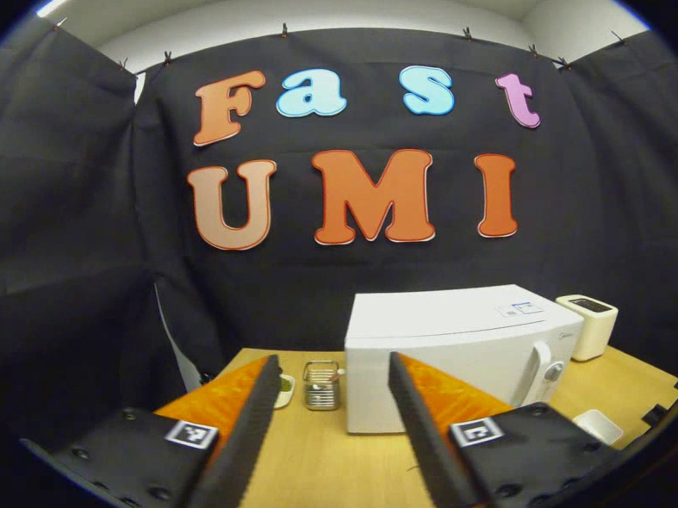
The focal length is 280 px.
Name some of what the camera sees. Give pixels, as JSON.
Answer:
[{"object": "wire basket", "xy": [321, 385]}]

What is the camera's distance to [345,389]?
1.903ft

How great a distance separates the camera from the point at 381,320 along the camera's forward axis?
1.475 ft

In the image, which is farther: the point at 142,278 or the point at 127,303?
the point at 142,278

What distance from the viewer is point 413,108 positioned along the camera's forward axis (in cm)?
77.3

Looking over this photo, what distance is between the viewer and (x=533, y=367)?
1.109 feet

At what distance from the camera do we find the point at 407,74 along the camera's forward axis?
0.75m

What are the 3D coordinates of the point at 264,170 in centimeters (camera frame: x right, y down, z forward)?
(-23.7, -30.2, 81.6)

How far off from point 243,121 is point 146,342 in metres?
0.98

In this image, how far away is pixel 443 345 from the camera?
0.35 m

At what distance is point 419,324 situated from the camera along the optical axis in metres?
0.42

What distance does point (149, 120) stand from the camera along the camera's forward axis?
84.0 centimetres

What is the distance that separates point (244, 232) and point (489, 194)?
2.712 ft

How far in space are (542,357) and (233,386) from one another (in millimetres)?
446

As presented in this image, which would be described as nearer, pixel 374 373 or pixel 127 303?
pixel 374 373

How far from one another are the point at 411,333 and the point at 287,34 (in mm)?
1223

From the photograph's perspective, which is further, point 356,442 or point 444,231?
point 444,231

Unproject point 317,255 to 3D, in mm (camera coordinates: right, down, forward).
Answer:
(-66, 5, 850)
